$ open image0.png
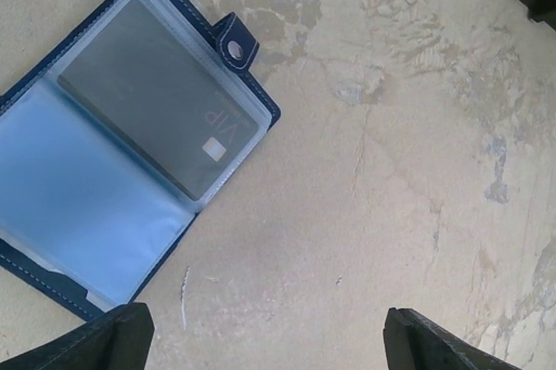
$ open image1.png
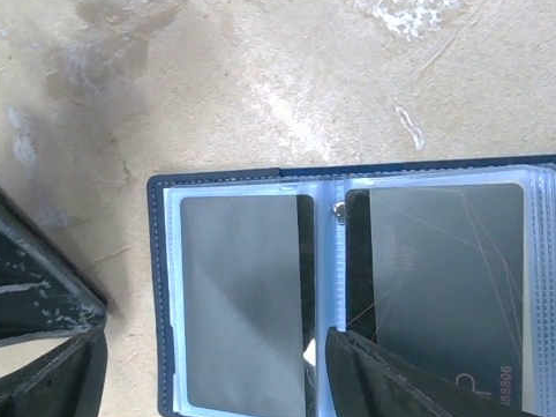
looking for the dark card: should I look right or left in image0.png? Left
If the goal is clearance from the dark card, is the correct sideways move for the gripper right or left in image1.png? Left
